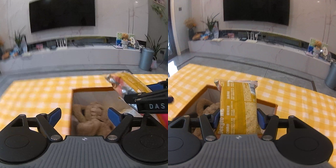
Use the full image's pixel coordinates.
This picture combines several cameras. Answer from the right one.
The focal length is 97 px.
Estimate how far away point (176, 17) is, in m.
1.58
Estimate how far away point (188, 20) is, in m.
1.73
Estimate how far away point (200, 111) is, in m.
0.25
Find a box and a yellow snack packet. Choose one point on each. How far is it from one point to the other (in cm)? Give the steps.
Box: pixel (272, 105), depth ≈ 23.0 cm
Yellow snack packet: pixel (238, 107), depth ≈ 12.1 cm
Gap across the image ≈ 8.5 cm
Depth gap = 23.0 - 12.1 = 10.9 cm
Distance = √(gap across the image² + depth gap²) = √(8.5² + 10.9²) = 13.8 cm
